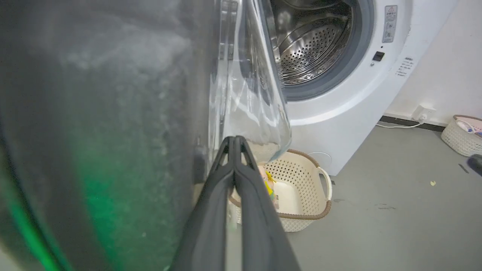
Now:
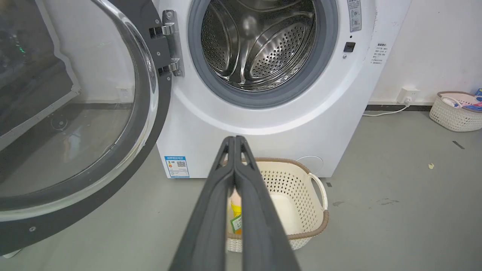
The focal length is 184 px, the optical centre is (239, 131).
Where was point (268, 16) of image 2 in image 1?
[303, 14]
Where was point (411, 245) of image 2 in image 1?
[400, 249]
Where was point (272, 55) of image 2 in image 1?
[299, 53]
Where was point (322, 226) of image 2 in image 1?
[324, 213]
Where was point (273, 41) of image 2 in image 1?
[303, 39]
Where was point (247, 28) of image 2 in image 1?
[280, 22]
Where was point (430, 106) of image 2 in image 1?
[443, 127]
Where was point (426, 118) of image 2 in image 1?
[437, 138]
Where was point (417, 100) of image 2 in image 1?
[432, 119]
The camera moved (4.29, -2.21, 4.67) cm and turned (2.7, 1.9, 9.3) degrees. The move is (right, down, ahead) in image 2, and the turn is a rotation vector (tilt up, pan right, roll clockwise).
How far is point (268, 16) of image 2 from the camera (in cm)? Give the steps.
In image 1: (303, 14)
Lens distortion: small
Corrected for the turn = (303, 14) rotated by (-2.7, -1.9, -9.3) degrees = (276, 19)
Parallax in x = 276 − 268 = 8 px, too small to triangulate
Depth by eye ≈ 69.4 cm
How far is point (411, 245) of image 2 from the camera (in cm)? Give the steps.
In image 1: (400, 249)
Lens distortion: too large to triangulate
Depth by eye ≈ 51.6 cm
